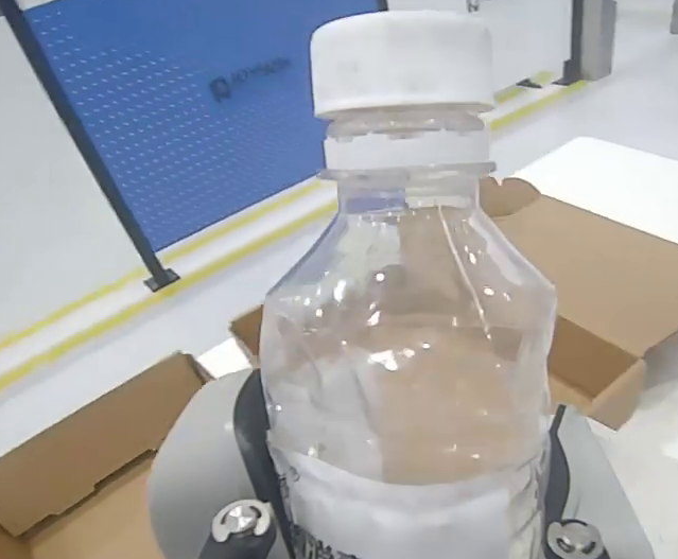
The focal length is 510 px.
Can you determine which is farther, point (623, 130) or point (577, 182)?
point (623, 130)

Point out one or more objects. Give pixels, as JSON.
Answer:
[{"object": "clear plastic bottle", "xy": [400, 329]}]

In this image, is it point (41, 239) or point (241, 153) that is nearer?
point (41, 239)

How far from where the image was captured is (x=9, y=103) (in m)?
2.086

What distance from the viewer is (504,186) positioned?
2.323 ft

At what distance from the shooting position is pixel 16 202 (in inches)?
86.03

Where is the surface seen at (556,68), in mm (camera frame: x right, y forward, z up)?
(1378, 3426, 1339)

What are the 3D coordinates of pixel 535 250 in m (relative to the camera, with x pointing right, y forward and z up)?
(0.214, 0.557, 0.034)

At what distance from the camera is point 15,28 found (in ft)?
6.689

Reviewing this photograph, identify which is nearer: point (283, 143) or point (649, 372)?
point (649, 372)

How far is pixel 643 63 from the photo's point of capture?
11.150ft

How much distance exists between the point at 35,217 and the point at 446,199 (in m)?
2.469

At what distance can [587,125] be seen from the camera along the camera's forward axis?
275.8cm

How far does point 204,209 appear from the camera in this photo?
261.5cm

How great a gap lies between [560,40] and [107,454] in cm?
370.4

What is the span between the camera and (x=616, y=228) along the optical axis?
2.036 feet

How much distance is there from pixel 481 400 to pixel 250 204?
8.877ft

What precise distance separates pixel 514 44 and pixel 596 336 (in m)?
3.252
